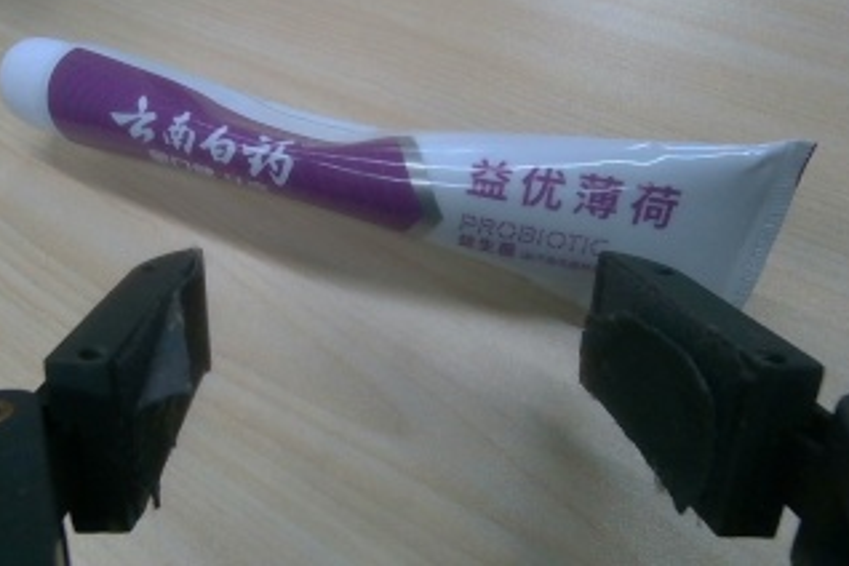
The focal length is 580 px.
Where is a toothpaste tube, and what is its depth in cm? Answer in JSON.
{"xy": [529, 201], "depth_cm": 11.5}
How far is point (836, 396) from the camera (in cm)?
11.7
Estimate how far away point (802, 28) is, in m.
0.158
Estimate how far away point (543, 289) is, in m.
0.137
